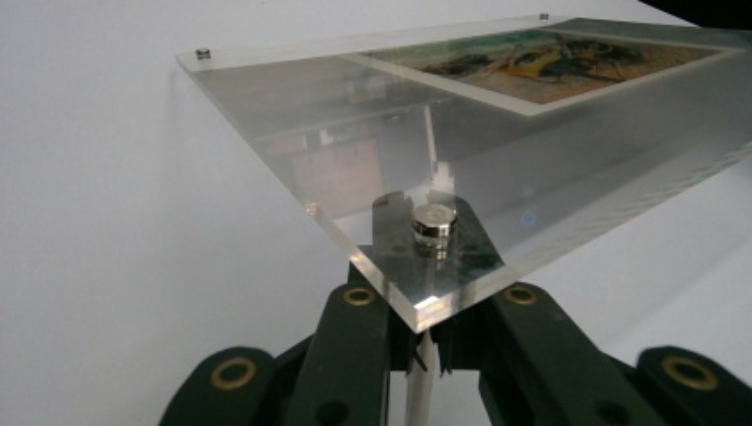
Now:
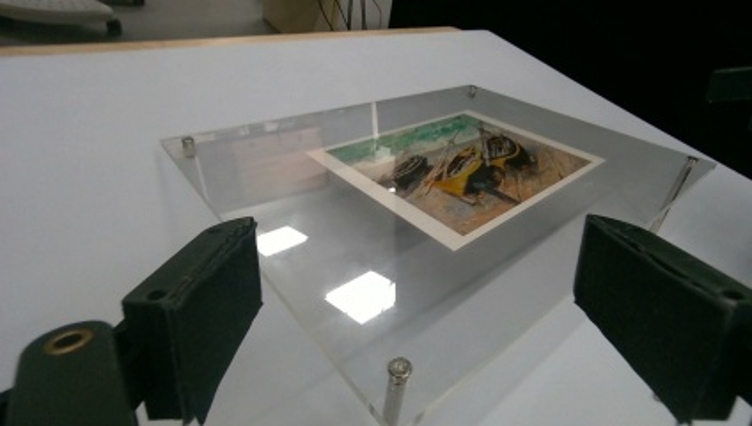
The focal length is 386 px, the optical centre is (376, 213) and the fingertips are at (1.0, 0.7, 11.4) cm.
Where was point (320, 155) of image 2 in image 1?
[352, 56]
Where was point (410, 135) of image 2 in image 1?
[465, 43]
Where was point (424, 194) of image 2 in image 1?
[484, 77]
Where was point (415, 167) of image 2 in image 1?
[472, 61]
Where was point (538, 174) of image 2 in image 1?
[645, 62]
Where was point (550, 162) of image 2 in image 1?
[661, 54]
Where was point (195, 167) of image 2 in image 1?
[213, 81]
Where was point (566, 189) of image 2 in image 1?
[690, 70]
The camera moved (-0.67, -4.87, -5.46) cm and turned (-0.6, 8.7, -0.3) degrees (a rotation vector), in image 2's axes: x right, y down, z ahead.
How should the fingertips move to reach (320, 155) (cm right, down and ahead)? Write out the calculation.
Match in image 1: (352, 56)
Lens distortion: small
Without the rotation = (352, 56) rotated by (0.6, -8.7, 0.3) degrees = (293, 48)
Disparity in y = 48 − 155 = -107 px
Pixels from centre = 48 − 213 = -165 px
Depth = (focal length × move down − pixels from centre × move ahead) / disparity = (386 × (-4.87) − (-165) × (-5.46)) / (-107) = (-1879.82 − 900.9) / (-107) = -2780.72 / (-107) = 26.0 cm
Right of the camera = (x − centre x) × depth / focal length = (320 − 376) × 26.0 / 386 = -3.8 cm
Down from the camera = (y − centre y) × depth / focal length = (155 − 213) × 26.0 / 386 = -3.9 cm
Offset = (right, down, depth) − fingertips = (-3.8, -3.9, 26.0) − (1.0, 0.7, 11.4) = (-4.8, -4.6, 14.6) cm
Would closing now pinch that exact spot? no
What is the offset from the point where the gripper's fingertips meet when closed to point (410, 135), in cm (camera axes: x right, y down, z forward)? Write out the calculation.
Match in image 1: (465, 43)
Lens distortion: small
Without the rotation = (465, 43) rotated by (0.6, -8.7, 0.3) degrees = (406, 42)
Disparity in y = 42 − 135 = -93 px
Pixels from centre = 42 − 213 = -171 px
Depth = (focal length × move down − pixels from centre × move ahead) / disparity = (386 × (-4.87) − (-171) × (-5.46)) / (-93) = (-1879.82 − 933.66) / (-93) = -2813.48 / (-93) = 30.3 cm
Right of the camera = (x − centre x) × depth / focal length = (410 − 376) × 30.3 / 386 = 2.7 cm
Down from the camera = (y − centre y) × depth / focal length = (135 − 213) × 30.3 / 386 = -6.1 cm
Offset = (right, down, depth) − fingertips = (2.7, -6.1, 30.3) − (1.0, 0.7, 11.4) = (1.7, -6.8, 18.9) cm
Would closing now pinch that exact spot? no
